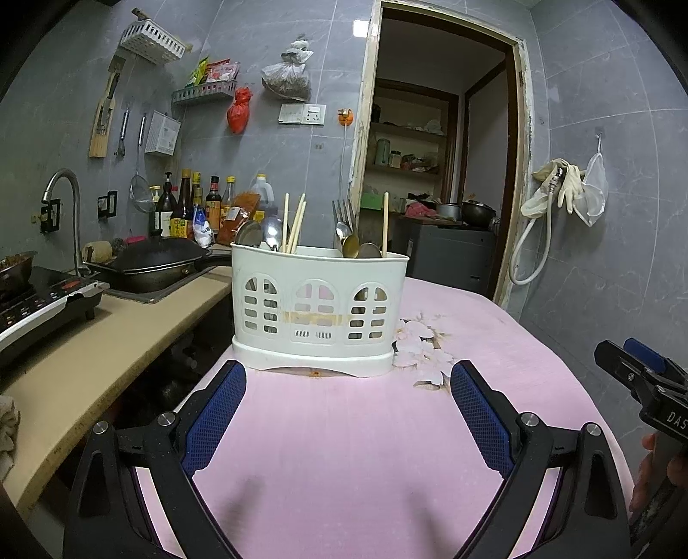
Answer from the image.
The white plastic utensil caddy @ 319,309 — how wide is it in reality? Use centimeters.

17.3 centimetres

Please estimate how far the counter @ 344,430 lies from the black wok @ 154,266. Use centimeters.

50.0 centimetres

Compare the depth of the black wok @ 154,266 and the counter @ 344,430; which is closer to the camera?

the counter

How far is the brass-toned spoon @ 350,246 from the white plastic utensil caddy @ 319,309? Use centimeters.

7.8 centimetres

